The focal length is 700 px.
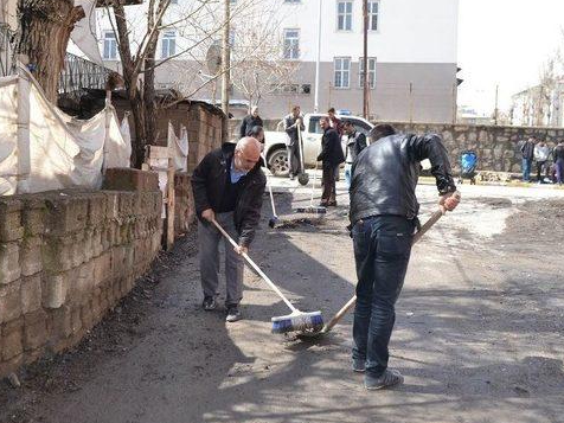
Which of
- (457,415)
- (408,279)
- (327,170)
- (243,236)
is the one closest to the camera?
(457,415)

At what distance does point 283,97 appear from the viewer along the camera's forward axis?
114 ft

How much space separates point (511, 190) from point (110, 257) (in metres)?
15.2

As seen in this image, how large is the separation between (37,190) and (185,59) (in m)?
17.4

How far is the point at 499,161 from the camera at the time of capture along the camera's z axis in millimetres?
28342

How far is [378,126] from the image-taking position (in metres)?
5.12

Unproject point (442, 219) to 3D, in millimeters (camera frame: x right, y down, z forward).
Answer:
(2970, 155, 13061)

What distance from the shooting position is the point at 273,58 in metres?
27.3

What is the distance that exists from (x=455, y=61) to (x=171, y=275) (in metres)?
30.2

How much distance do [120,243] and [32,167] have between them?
1.47m

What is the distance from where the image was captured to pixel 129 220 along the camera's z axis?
6.94 m

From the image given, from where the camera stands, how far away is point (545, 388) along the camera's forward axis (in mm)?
4706

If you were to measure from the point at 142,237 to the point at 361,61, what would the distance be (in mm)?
29146

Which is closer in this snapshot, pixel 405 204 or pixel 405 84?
pixel 405 204

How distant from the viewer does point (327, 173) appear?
13.6m

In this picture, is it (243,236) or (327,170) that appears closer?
(243,236)

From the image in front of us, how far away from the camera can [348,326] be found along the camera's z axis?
6150 millimetres

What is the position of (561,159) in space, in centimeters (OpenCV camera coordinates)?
(990, -185, 2525)

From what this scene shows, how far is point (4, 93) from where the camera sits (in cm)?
477

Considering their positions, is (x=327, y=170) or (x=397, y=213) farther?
(x=327, y=170)

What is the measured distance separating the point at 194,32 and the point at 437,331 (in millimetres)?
7730

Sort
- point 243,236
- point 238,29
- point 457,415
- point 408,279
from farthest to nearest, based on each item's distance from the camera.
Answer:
1. point 238,29
2. point 408,279
3. point 243,236
4. point 457,415

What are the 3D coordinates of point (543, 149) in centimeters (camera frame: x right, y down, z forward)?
(977, -230, 2658)
